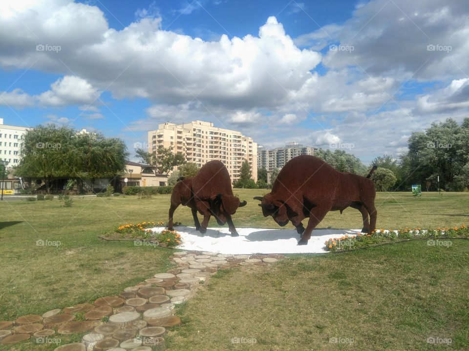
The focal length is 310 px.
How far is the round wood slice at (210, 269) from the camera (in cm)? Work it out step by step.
Edges: (204, 269), (217, 270)
Real span ≈ 29.3 cm
Apparent span = sqrt((217 - 204)^2 + (270 - 269)^2) = 13 px
Distance = focal length * real span / apparent span = 310 * 29.3 / 13 = 698.7 cm
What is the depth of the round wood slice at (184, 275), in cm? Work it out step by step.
Edges: (176, 276), (192, 274)
Real span ≈ 34.5 cm
Apparent span = sqrt((192 - 176)^2 + (276 - 274)^2) = 16 px
Distance = focal length * real span / apparent span = 310 * 34.5 / 16 = 668.4 cm
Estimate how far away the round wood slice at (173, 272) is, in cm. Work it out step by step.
Edges: (166, 272), (180, 271)
Real span ≈ 32.2 cm
Apparent span = sqrt((180 - 166)^2 + (272 - 271)^2) = 14 px
Distance = focal length * real span / apparent span = 310 * 32.2 / 14 = 713.0 cm
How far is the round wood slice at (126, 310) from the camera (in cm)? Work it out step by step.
Edges: (115, 310), (134, 308)
Real span ≈ 31.2 cm
Apparent span = sqrt((134 - 115)^2 + (310 - 308)^2) = 19 px
Distance = focal length * real span / apparent span = 310 * 31.2 / 19 = 509.1 cm
